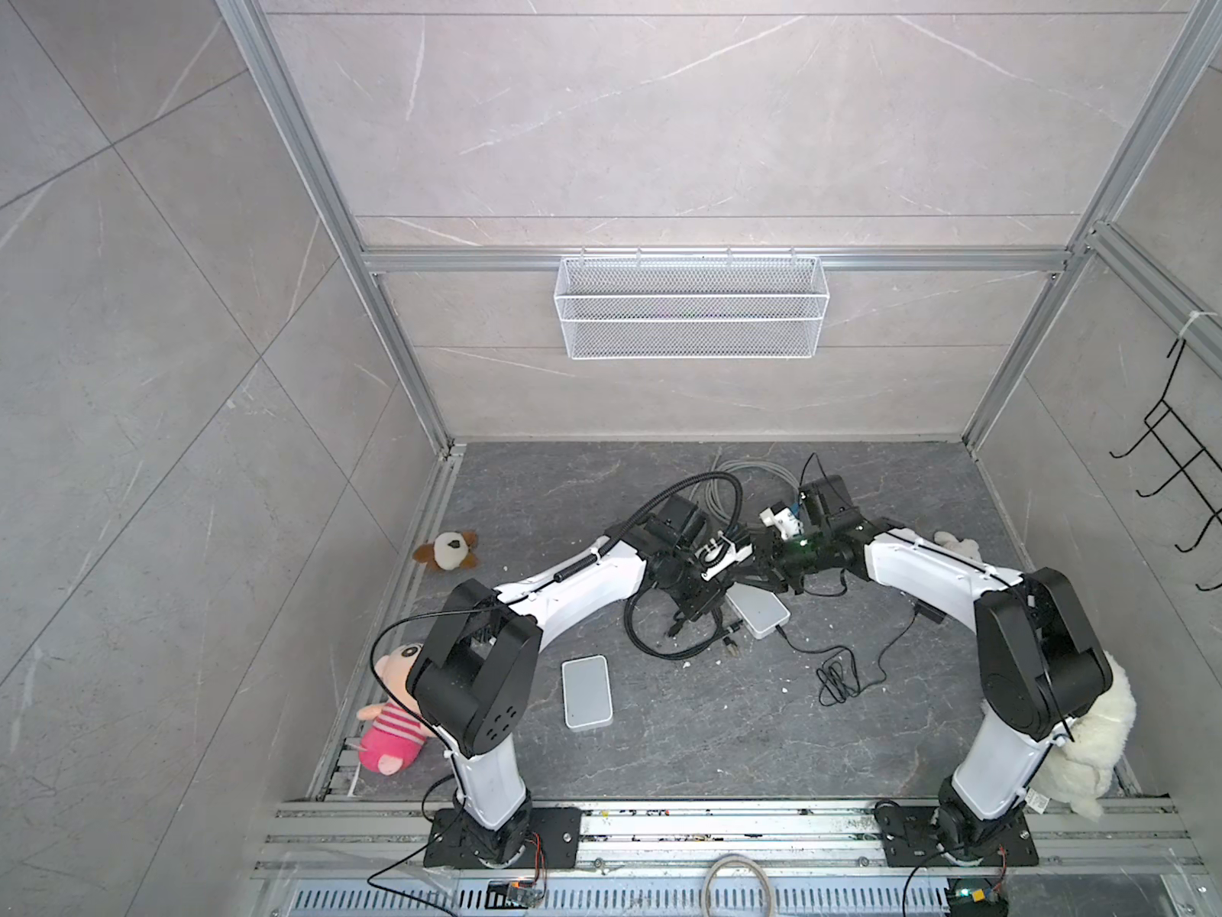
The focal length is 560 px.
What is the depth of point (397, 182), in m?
0.850
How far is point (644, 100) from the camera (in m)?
0.767
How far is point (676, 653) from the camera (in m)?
0.914
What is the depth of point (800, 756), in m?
0.823
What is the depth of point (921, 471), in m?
1.183
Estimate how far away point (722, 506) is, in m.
1.116
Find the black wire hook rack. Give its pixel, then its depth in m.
(1168, 427), 0.787 m
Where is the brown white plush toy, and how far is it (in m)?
(450, 551), 1.019 m
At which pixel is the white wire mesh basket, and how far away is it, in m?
(638, 293), 0.942 m
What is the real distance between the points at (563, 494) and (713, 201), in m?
0.613
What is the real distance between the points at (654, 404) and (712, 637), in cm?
51.8
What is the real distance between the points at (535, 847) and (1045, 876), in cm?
66.7
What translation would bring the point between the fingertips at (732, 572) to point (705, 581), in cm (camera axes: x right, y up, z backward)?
-4.7, 0.2, 9.1
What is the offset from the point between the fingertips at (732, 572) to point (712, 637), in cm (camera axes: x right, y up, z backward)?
-2.9, -11.5, -4.3
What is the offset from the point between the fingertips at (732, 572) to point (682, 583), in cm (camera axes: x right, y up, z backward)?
-8.0, 0.4, 12.4
